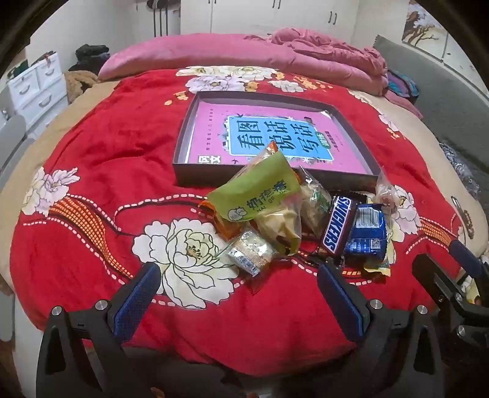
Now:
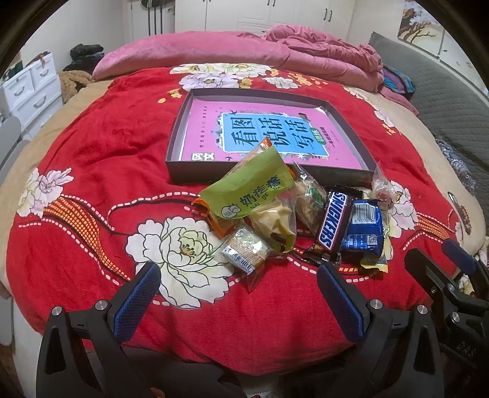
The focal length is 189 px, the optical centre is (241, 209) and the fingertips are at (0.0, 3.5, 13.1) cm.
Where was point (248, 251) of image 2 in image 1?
[254, 254]
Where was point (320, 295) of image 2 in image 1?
[321, 296]
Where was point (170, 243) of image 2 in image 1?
[177, 245]
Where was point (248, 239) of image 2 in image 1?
[254, 241]
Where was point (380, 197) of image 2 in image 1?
[384, 201]
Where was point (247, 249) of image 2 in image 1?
[252, 251]
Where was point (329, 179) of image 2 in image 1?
[333, 183]
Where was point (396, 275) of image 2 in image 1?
[399, 279]
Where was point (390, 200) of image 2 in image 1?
[393, 205]
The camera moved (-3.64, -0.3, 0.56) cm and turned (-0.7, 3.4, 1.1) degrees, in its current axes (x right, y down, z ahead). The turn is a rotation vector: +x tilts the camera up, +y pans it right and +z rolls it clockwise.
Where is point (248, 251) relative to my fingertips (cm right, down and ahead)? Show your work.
In image 1: (254, 254)
Lens distortion: small
Corrected for the turn = (254, 254) rotated by (0.7, -3.4, -1.1) degrees = (244, 251)
Disparity in x = 244 − 248 = -4 px, too small to triangulate
Estimated depth ≈ 15.5 cm
Right of the camera = (x − centre x) × depth ÷ focal length = (248 − 241) × 15.5 ÷ 189 = 0.6 cm
Down from the camera = (y − centre y) × depth ÷ focal length = (251 − 209) × 15.5 ÷ 189 = 3.4 cm
From the fingertips = (right, down, depth) − fingertips = (0.6, 3.4, 15.5) − (0.0, 3.5, 13.1) = (0.6, -0.1, 2.4) cm
Would closing now pinch that exact spot? no
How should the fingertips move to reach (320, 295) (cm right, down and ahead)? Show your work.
In image 1: (321, 296)
Lens distortion: too large to triangulate
Estimated depth ≈ 15.4 cm
Right of the camera ≈ 7.5 cm
Down from the camera ≈ 8.1 cm
From the fingertips = (right, down, depth) − fingertips = (7.5, 8.1, 15.4) − (0.0, 3.5, 13.1) = (7.5, 4.6, 2.3) cm
Would closing now pinch that exact spot? no
